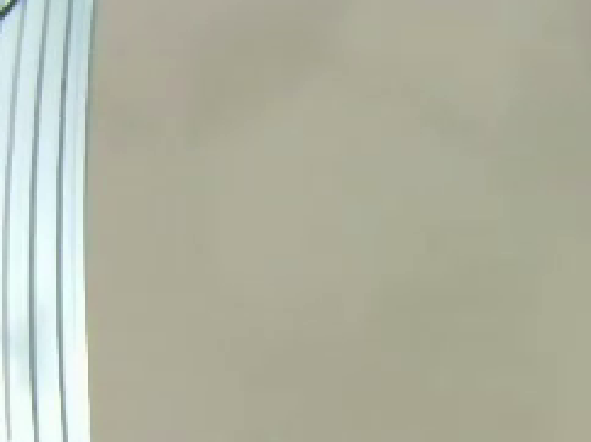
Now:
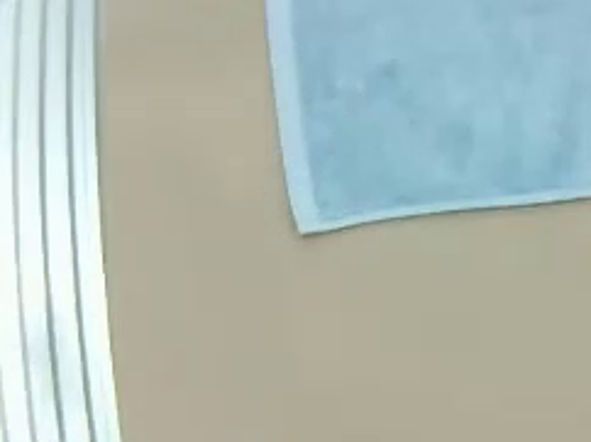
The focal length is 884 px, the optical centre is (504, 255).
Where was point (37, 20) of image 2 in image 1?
[37, 40]
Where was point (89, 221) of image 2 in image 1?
[74, 223]
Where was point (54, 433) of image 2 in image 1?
[28, 421]
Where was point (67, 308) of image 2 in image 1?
[48, 304]
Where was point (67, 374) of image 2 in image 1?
[44, 366]
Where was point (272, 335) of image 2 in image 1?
[236, 315]
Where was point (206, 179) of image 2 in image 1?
[182, 171]
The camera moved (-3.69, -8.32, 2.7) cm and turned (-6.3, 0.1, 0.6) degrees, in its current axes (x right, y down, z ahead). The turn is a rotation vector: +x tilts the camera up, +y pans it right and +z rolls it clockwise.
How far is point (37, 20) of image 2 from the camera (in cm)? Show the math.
In image 1: (37, 40)
Lens distortion: too large to triangulate
Estimated depth ≈ 80.2 cm
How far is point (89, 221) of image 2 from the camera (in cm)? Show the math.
In image 1: (74, 223)
Lens distortion: too large to triangulate
Estimated depth ≈ 76.7 cm
